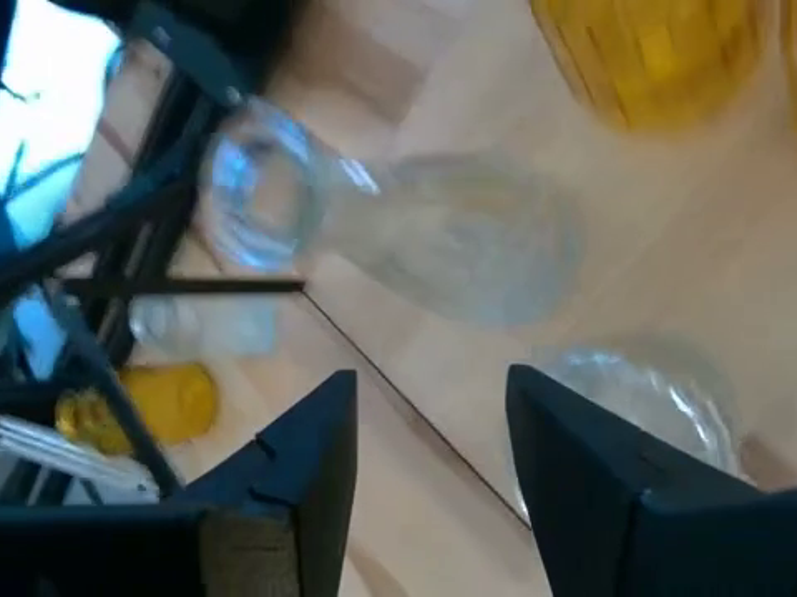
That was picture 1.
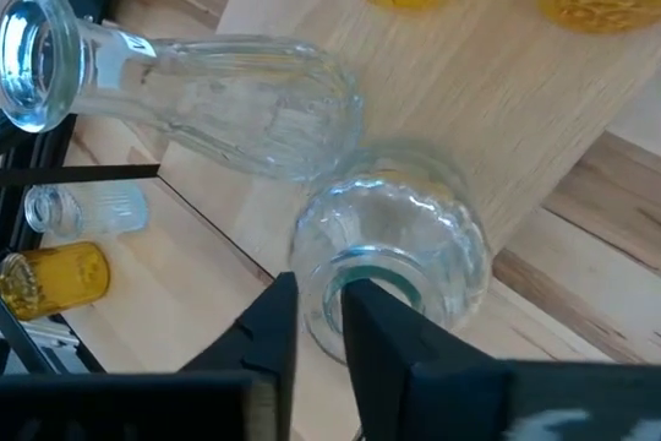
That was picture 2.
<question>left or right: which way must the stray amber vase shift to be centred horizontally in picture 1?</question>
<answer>left</answer>
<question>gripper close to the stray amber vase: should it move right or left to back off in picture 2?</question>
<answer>right</answer>
